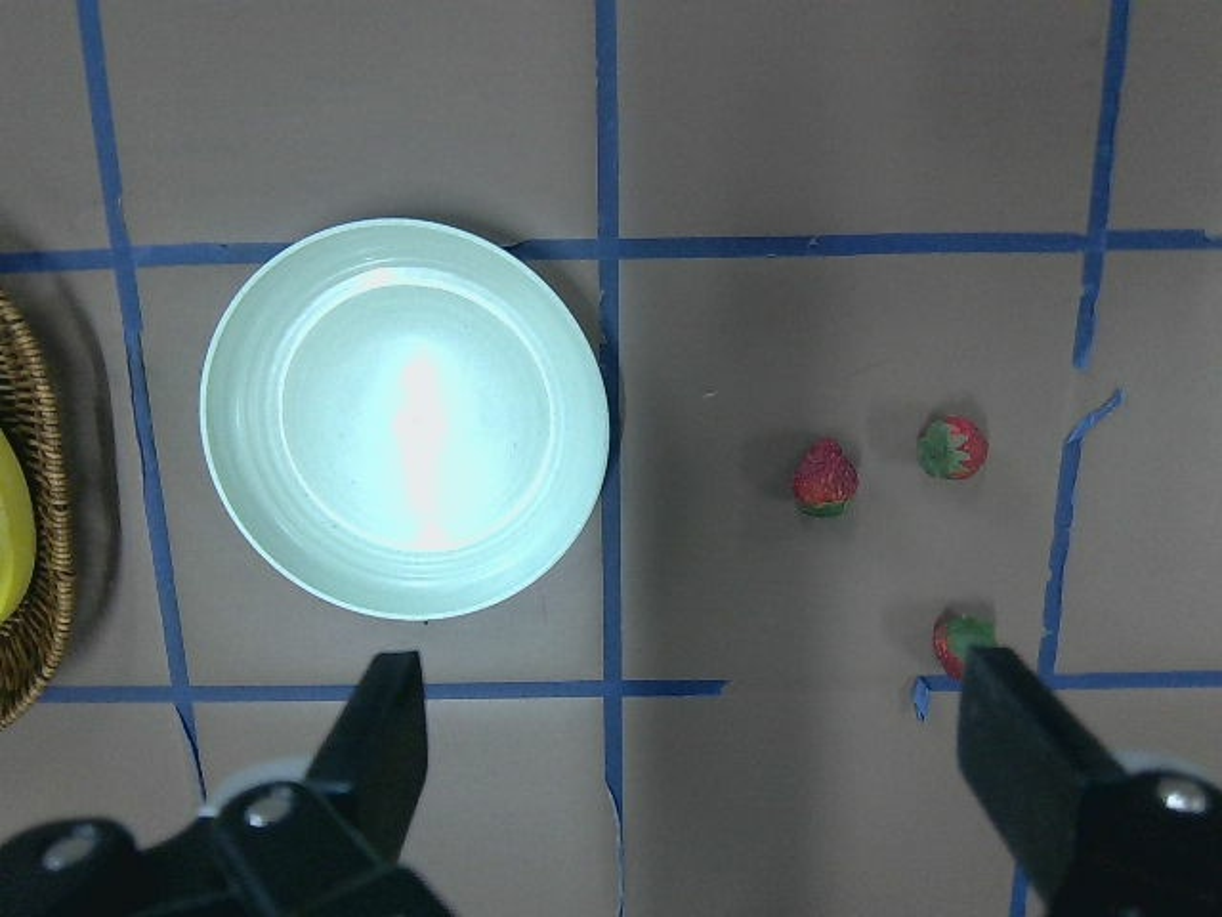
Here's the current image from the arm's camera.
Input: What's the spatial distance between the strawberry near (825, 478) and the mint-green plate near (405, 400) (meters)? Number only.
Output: 0.212
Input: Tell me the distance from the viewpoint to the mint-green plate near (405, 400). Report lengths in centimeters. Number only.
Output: 44.8
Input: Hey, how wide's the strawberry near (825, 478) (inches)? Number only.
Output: 1.2
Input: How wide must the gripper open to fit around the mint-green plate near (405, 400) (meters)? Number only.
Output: 0.198
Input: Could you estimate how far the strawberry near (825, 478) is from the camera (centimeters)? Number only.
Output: 43.7
